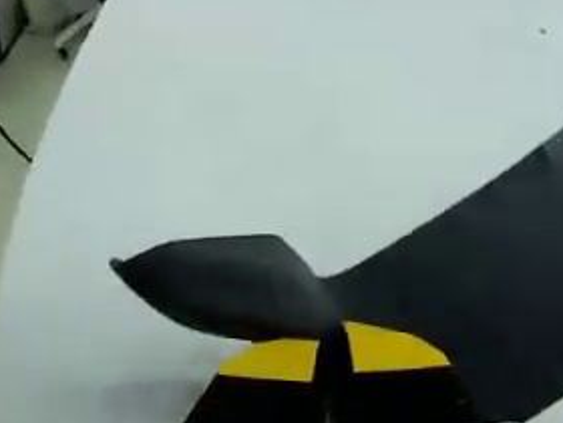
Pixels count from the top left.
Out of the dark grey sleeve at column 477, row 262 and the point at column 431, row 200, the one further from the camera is the point at column 431, row 200.
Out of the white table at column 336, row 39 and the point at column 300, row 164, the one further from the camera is the white table at column 336, row 39.
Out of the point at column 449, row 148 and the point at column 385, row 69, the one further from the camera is the point at column 385, row 69.
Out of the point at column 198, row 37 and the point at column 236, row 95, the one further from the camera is the point at column 198, row 37.
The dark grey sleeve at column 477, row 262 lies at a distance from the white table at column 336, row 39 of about 9.4 in.
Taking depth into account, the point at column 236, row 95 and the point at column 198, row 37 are 4.0 in apart.
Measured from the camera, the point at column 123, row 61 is 14.0 in away.
